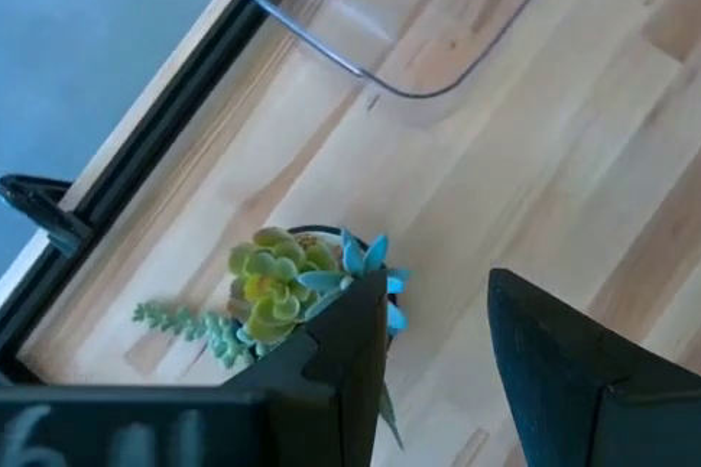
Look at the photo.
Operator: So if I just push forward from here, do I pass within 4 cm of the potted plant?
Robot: no
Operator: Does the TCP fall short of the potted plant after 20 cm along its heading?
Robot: no
